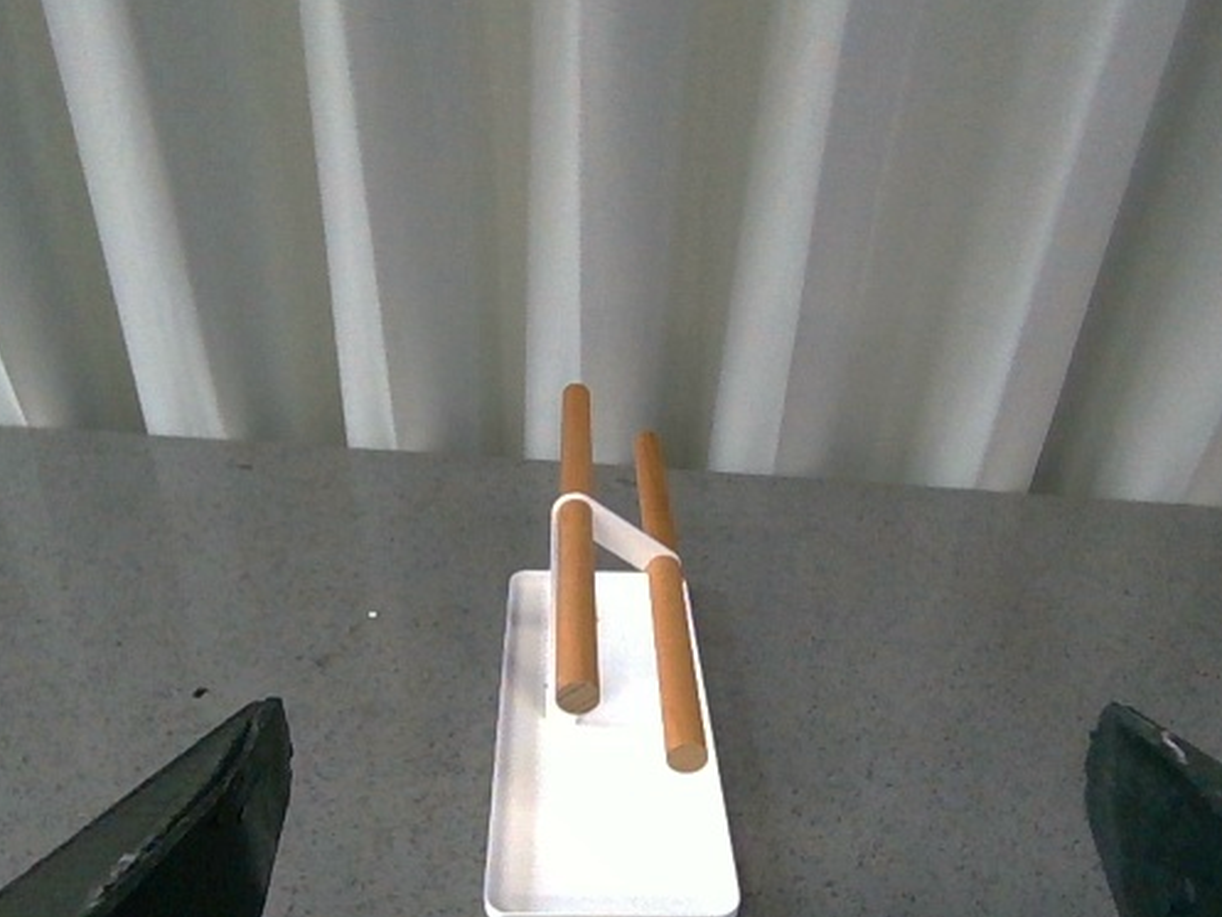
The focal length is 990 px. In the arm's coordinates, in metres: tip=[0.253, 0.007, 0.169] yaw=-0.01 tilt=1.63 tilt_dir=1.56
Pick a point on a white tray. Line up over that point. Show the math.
White tray: at (608, 842)
Spot straight below the gripper: below the picture
Error right in the picture ~ 0.008 m
Error up in the picture ~ 0.249 m
Picture right, in the arm's axes = (cos(yaw), sin(yaw)) = (cos(-0.01), sin(-0.01)) = (1.000, -0.010)
Picture up, in the arm's axes = (-sin(yaw), cos(yaw)) = (0.010, 1.000)
Move = error right * picture right + error up * picture up = 0.008 * (1.000, -0.010) + 0.249 * (0.010, 1.000) = (0.010, 0.249) m
Goal = tip + move = (0.253, 0.007) + (0.010, 0.249) = (0.263, 0.256) m
Distance to move = sqrt(0.010**2 + 0.249**2) = 0.249 m
Already lined up (within 0.02 m)? 0.249 >= 0.02, so no
